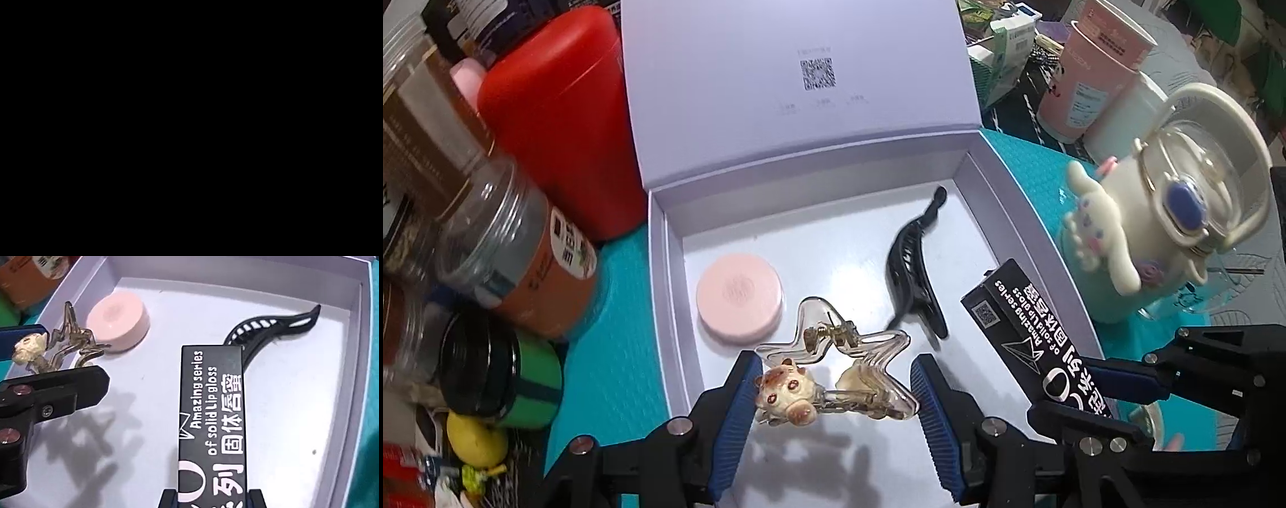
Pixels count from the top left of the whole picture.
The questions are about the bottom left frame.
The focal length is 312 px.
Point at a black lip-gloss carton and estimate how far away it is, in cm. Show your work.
Location: (214, 455)
Endpoints: (177, 492), (246, 492)
Apparent span = 246 - 177 = 69 px
True span ≈ 2.5 cm
Depth = focal length × true span / apparent span = 312 × 2.5 / 69 = 11.3 cm
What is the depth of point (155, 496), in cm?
19.6
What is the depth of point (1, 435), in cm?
7.0
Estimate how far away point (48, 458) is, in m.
0.218
